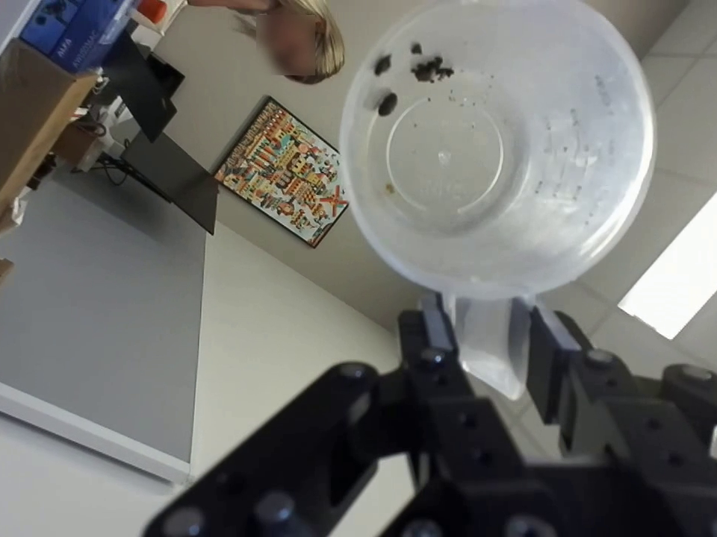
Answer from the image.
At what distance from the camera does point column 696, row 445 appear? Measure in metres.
about 0.089m
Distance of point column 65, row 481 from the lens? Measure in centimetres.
about 97.7cm
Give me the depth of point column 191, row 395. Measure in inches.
about 56.8in
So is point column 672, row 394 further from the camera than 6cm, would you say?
yep
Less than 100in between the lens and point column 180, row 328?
yep
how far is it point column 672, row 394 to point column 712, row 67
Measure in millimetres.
about 3361mm
